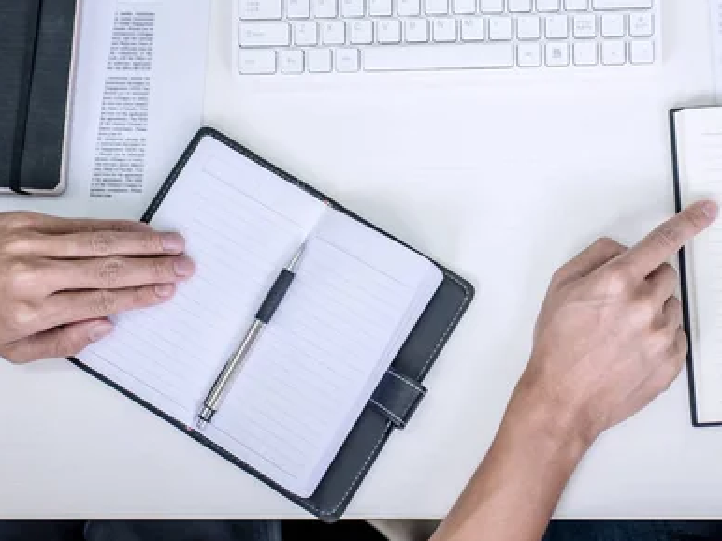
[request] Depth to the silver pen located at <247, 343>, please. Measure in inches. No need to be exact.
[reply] Its depth is about 40in.
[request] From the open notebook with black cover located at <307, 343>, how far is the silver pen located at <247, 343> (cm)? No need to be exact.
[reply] About 4cm apart.
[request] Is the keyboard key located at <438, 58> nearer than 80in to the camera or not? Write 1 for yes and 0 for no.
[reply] 1
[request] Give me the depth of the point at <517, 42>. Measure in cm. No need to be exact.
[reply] About 105cm from the camera.
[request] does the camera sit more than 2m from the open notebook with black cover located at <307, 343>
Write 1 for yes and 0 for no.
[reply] 0
